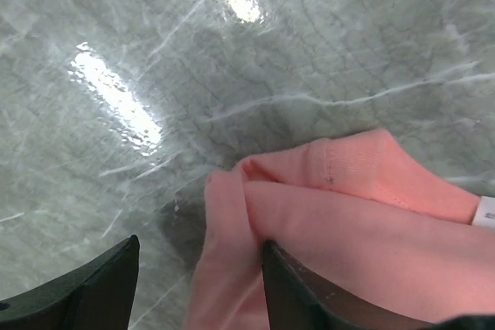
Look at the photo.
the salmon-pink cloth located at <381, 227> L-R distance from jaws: Right: 0.08 meters.
